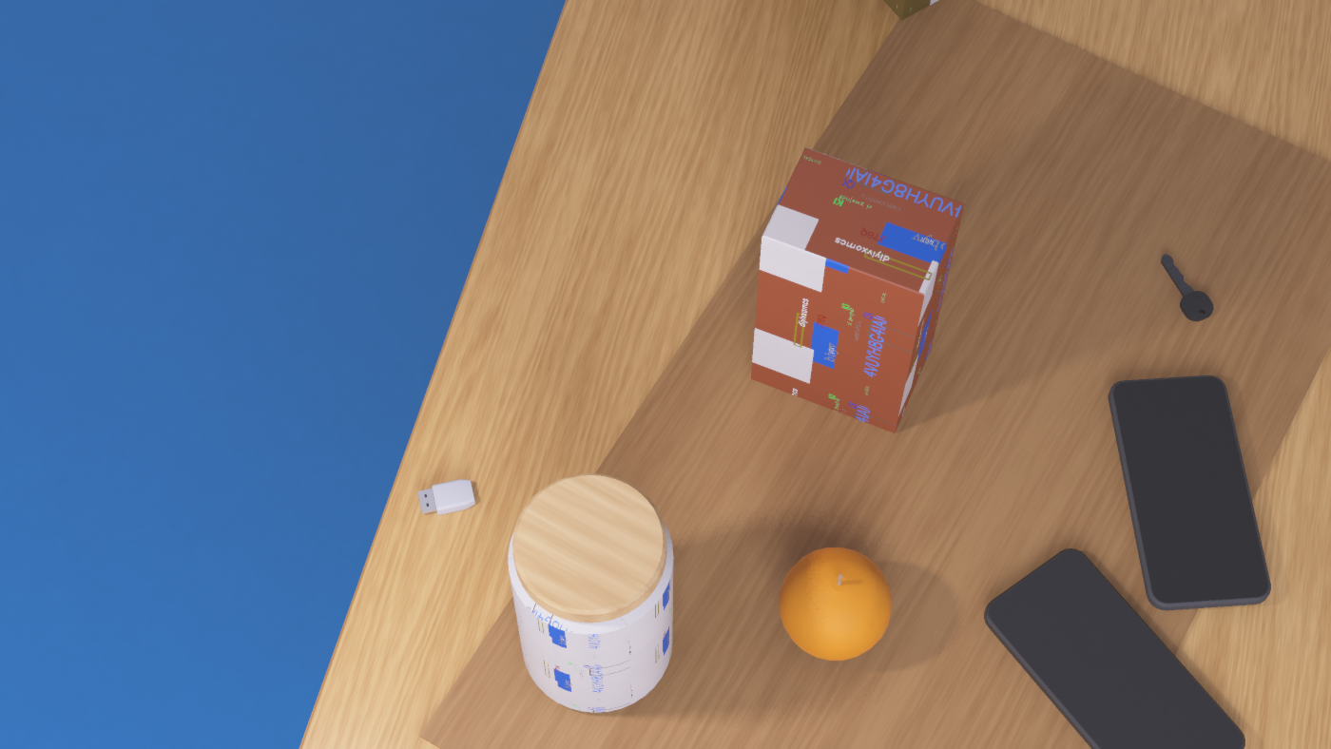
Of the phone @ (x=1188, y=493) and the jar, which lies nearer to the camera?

jar

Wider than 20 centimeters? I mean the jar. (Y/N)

N

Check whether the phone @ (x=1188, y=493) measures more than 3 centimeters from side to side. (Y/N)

Y

